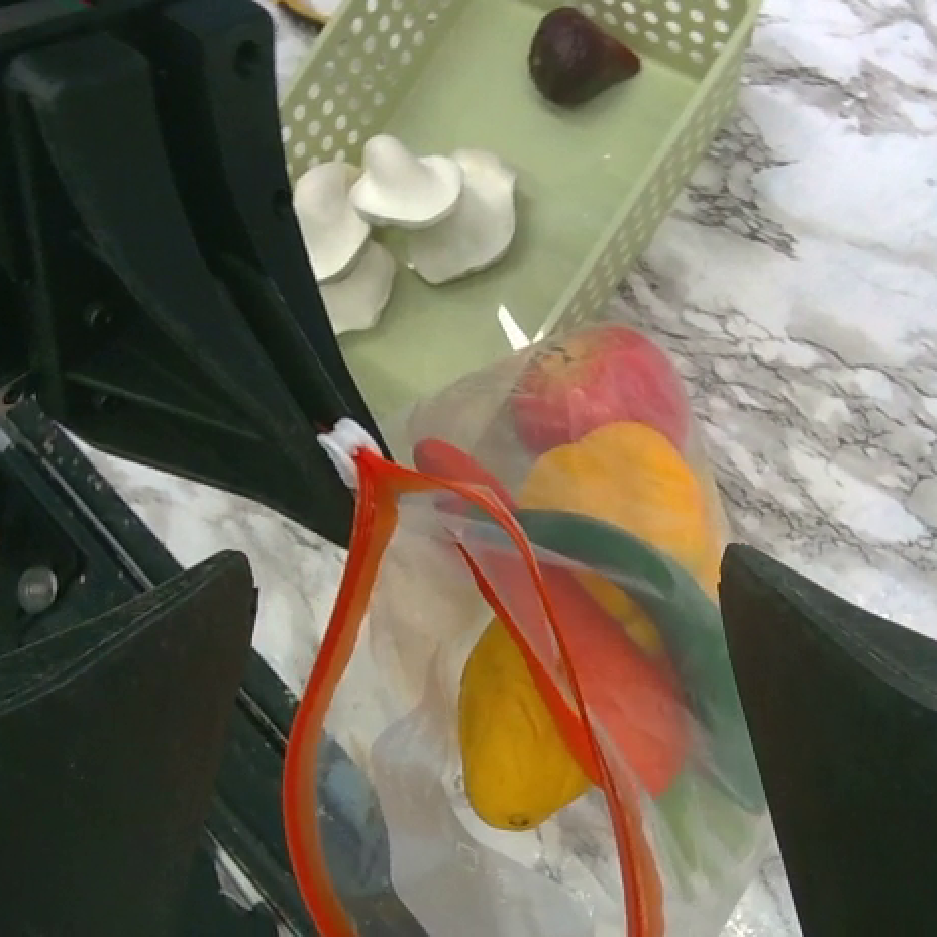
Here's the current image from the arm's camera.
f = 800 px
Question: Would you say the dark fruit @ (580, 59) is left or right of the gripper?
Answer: right

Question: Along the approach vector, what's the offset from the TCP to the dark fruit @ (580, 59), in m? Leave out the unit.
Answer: 0.376

